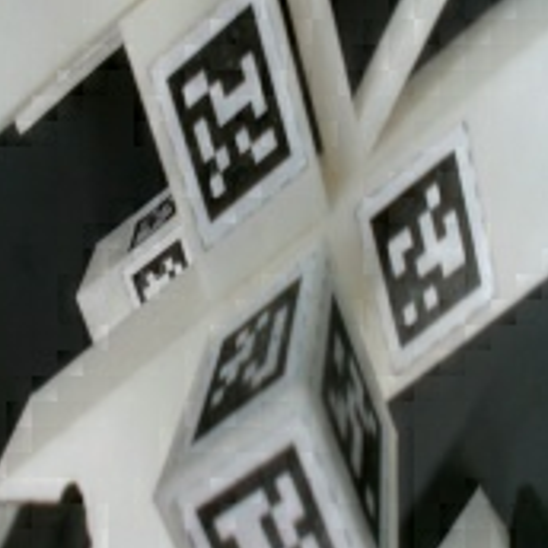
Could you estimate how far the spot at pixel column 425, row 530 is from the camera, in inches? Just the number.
9.8
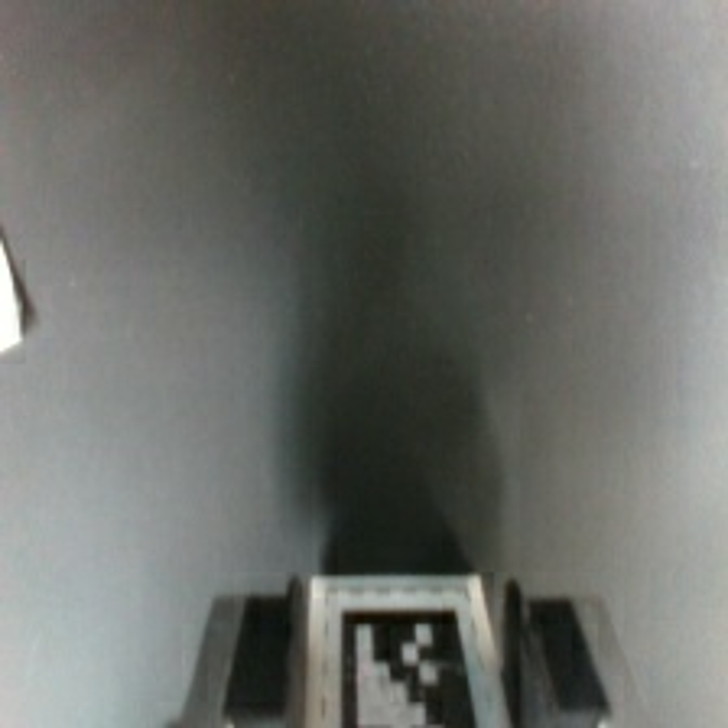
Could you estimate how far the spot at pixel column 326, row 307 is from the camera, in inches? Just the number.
3.6
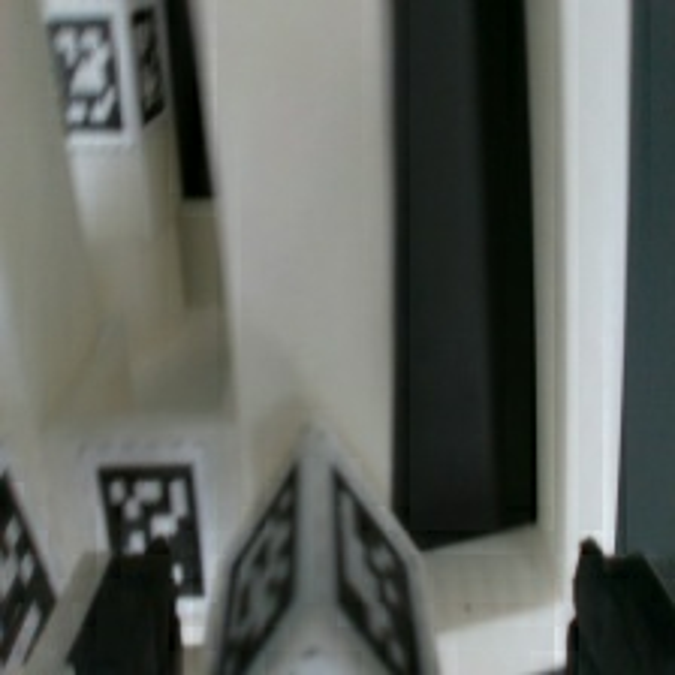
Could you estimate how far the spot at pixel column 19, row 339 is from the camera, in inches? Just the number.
3.8
